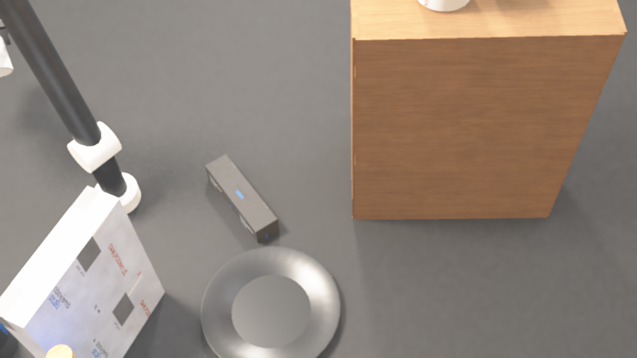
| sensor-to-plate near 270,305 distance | 116.7 cm |
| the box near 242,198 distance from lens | 124.9 cm |
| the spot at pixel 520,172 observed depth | 113.6 cm |
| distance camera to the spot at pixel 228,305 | 116.8 cm |
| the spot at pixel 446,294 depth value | 117.1 cm |
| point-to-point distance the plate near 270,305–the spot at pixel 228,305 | 6.9 cm |
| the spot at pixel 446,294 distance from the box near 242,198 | 38.6 cm |
